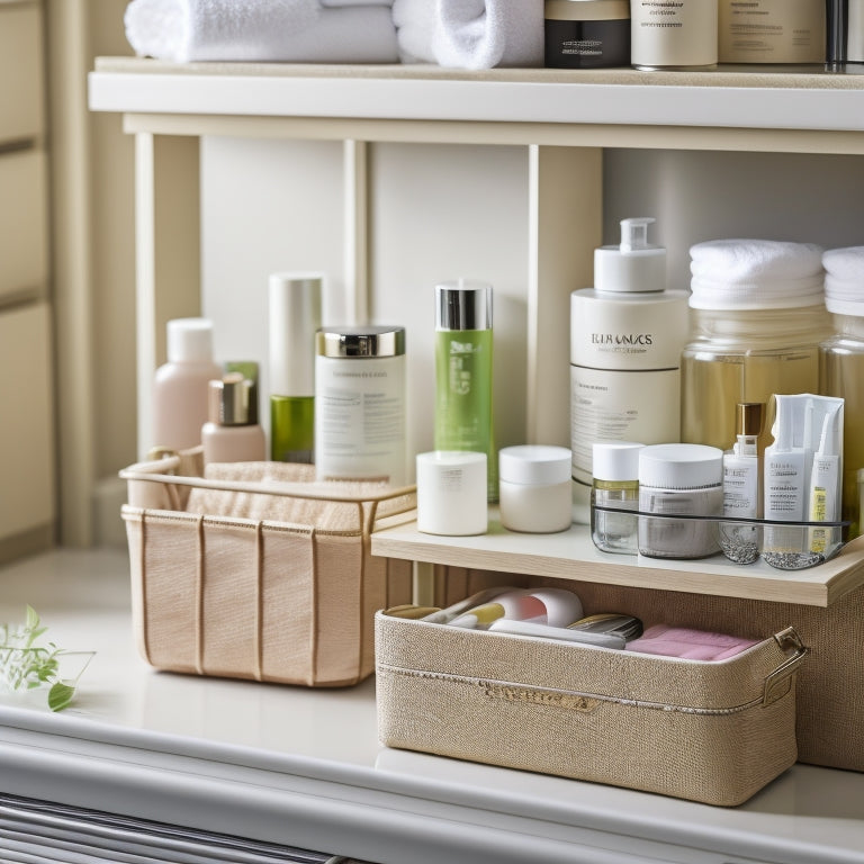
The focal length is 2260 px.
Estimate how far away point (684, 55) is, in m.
1.394
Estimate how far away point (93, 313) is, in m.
1.860
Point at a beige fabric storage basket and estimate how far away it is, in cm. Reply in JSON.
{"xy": [588, 708], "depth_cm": 134.3}
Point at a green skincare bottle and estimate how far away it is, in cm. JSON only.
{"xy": [465, 371], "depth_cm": 150.8}
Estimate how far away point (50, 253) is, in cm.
184.3
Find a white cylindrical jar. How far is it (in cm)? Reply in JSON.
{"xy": [360, 404], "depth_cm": 152.6}
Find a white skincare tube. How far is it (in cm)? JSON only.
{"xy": [785, 488], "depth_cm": 136.6}
